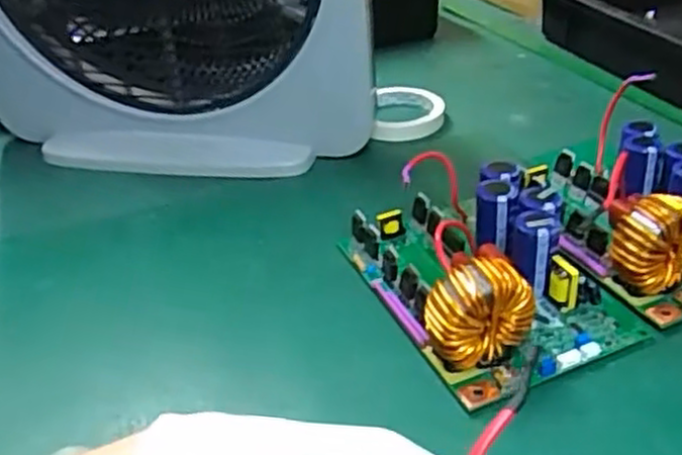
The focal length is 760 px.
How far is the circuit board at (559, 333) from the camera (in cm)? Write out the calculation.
Opposite edges: (352, 216), (647, 337)
Real size ≈ 21.8 cm
Size in the image = √((647 − 352)² + (337 − 216)²) = 319 px
Distance from the camera = focal length × real size ÷ size in the image = 760 × 21.8 ÷ 319 = 51.9 cm
